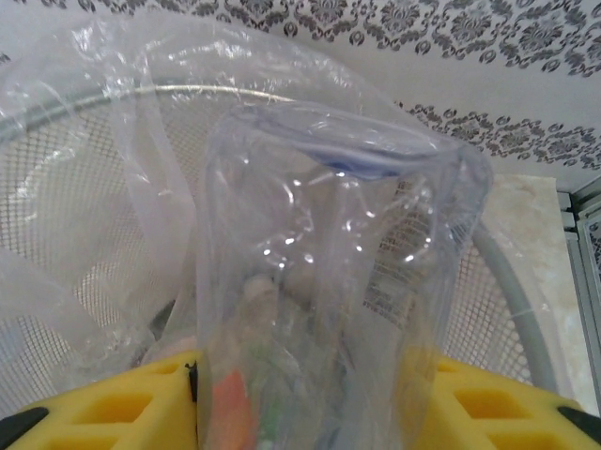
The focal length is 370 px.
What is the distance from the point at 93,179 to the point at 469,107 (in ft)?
1.200

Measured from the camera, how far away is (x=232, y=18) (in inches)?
12.51

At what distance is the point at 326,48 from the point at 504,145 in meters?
0.255

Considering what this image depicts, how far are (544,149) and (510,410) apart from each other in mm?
472

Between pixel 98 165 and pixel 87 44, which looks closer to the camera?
pixel 87 44

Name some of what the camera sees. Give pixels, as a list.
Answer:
- clear plastic bottle (319, 301)

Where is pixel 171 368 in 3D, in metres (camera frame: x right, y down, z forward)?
(-0.028, 0.030, 0.080)

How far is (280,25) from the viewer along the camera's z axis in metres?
0.320

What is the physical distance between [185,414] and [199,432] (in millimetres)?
13

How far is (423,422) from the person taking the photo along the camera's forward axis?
71mm

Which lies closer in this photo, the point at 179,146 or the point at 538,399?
the point at 538,399

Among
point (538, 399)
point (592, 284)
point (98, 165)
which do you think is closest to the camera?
point (538, 399)

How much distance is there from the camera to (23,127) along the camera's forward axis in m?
0.149

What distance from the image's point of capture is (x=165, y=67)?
0.519 ft

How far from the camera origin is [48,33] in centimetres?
35.1

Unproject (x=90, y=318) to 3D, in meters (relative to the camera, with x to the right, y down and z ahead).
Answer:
(-0.146, 0.062, 0.255)

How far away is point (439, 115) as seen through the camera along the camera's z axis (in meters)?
0.406

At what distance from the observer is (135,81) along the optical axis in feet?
0.515
